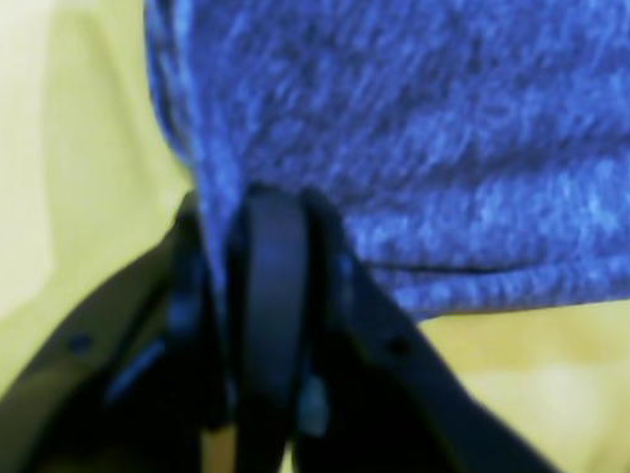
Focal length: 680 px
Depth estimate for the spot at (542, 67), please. About 5.2 inches.
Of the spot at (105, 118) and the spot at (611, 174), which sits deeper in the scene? The spot at (611, 174).
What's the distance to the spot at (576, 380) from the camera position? About 6.4 inches.
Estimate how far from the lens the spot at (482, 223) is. About 5.3 inches.
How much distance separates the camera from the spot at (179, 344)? About 3.4 inches.
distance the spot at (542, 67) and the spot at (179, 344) About 3.4 inches.
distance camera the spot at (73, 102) About 4.4 inches.
